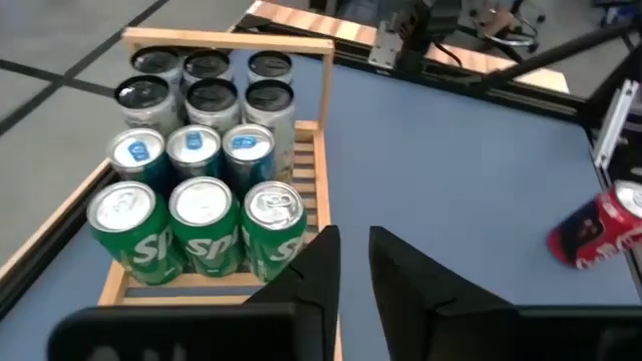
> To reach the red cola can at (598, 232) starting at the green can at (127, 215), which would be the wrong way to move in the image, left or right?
left
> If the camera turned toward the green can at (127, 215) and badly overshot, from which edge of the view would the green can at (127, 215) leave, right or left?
right
